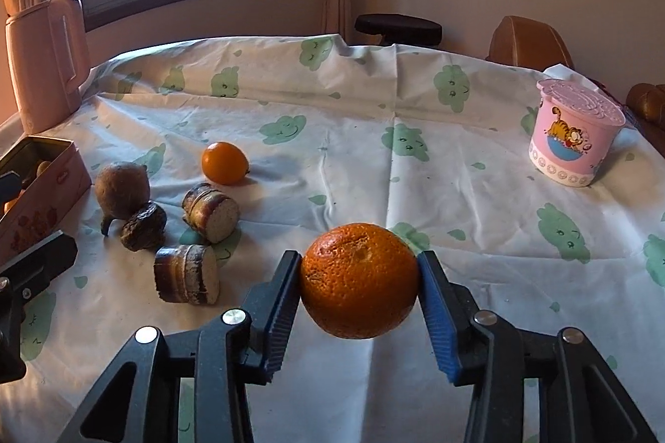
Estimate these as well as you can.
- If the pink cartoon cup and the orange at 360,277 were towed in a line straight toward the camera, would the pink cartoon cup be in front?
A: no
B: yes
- A
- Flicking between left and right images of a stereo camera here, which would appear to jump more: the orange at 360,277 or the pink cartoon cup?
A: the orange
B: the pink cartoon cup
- A
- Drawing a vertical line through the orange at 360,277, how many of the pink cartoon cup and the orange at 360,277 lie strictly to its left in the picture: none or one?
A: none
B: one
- A
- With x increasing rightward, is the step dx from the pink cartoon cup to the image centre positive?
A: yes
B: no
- B
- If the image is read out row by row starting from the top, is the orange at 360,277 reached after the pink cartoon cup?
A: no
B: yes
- B
